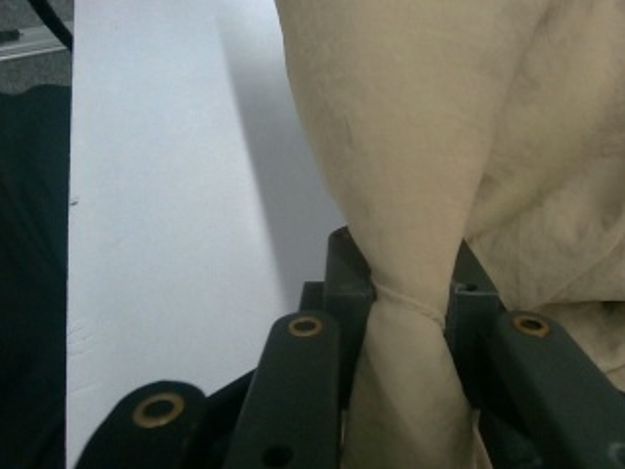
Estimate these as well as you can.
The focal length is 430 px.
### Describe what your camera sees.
A dark gripper pinches a gathered piece of tan fabric above a plain white surface, with something dark at the left edge.

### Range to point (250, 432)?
approximately 0.051 m

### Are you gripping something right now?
Yes, there is fabric pinched between your gripper's jaws.

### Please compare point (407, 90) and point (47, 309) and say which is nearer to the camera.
point (407, 90)

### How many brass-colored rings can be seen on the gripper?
There are three brass-colored rings in view.

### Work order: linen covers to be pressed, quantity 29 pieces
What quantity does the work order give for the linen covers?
29 pieces

